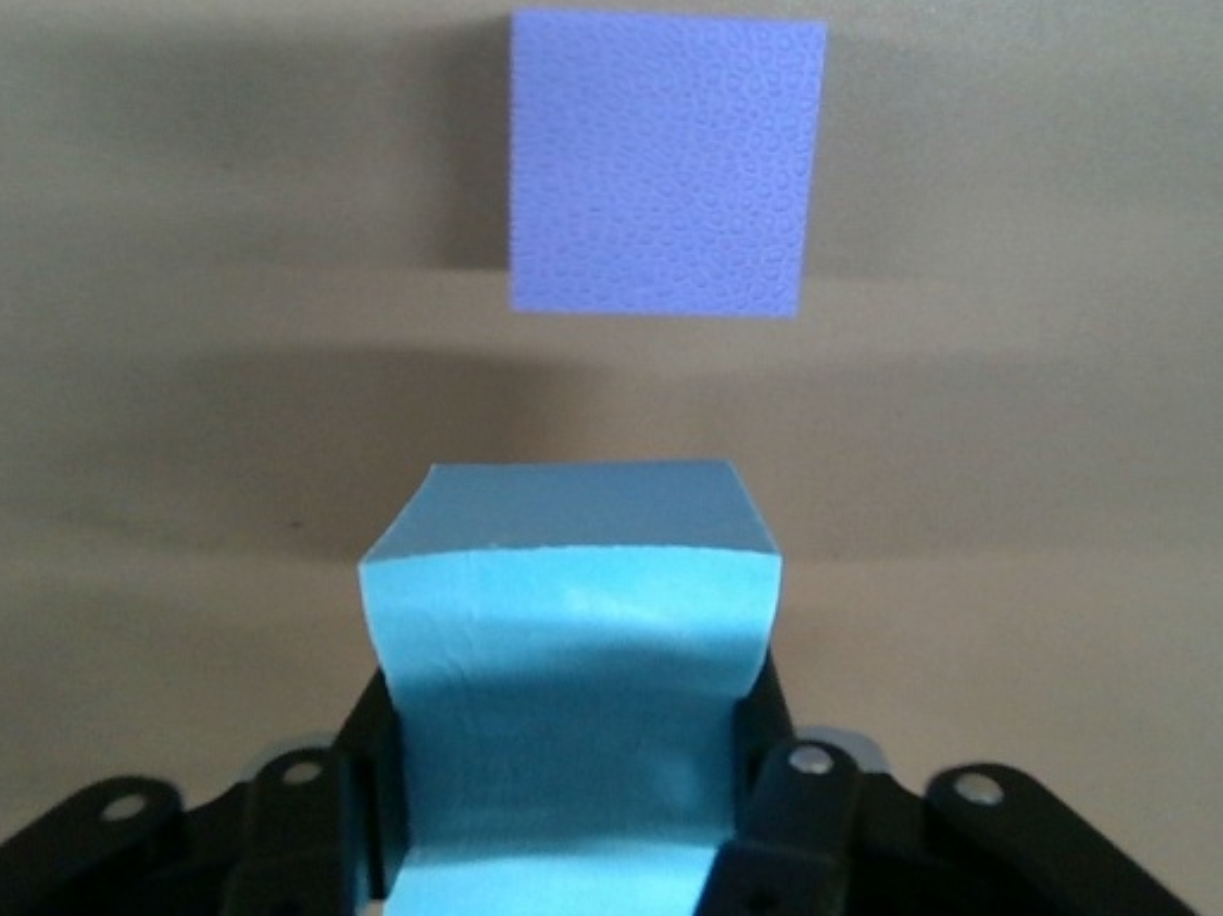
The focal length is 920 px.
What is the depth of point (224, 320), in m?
0.25
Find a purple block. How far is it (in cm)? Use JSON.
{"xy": [667, 162], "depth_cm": 17.7}
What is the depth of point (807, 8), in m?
0.23
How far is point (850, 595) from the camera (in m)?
0.29
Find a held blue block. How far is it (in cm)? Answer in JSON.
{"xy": [569, 688], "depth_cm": 13.2}
